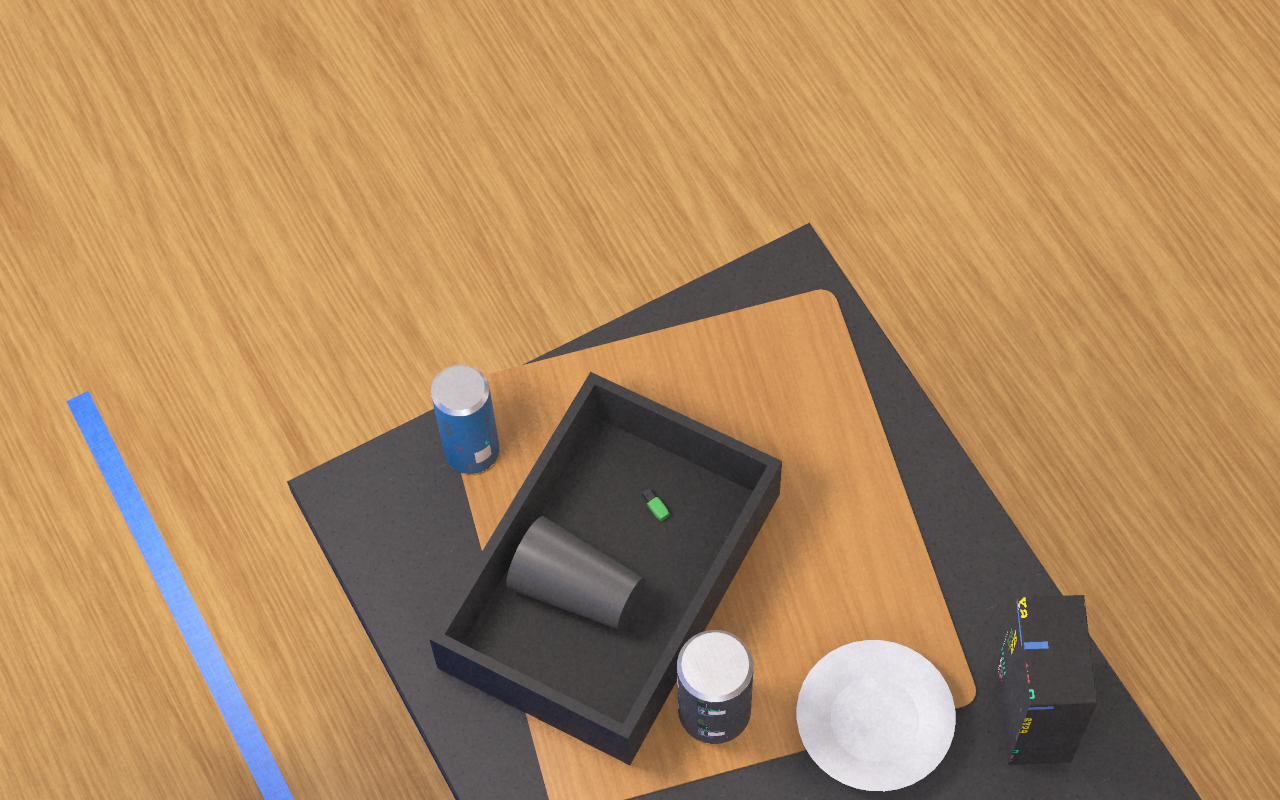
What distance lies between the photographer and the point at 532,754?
2192mm

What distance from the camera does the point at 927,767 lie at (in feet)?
7.08

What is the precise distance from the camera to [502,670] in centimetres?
214.6

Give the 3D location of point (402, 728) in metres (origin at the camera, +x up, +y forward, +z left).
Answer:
(-0.394, 2.918, 0.285)

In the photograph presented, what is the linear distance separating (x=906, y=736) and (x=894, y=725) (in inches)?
0.58

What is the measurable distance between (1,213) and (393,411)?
2.022 feet

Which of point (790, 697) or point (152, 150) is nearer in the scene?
point (790, 697)

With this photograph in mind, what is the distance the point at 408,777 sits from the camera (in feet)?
9.48

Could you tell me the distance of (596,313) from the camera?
316.4 cm

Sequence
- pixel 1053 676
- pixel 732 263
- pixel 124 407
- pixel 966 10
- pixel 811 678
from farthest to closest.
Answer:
pixel 966 10
pixel 124 407
pixel 732 263
pixel 811 678
pixel 1053 676

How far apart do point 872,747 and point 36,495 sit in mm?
1325

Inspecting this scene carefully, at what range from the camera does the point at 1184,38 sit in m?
3.33

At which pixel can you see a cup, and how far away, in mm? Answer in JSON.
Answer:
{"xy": [573, 575], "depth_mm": 2190}

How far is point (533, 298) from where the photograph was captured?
3176mm

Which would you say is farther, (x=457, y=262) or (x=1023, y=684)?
(x=457, y=262)

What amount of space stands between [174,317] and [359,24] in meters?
0.51

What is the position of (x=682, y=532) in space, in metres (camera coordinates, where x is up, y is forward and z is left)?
(-0.124, 2.279, -0.040)

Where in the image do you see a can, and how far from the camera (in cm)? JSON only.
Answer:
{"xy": [465, 418], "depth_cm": 220.2}

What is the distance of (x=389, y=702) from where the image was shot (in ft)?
9.62
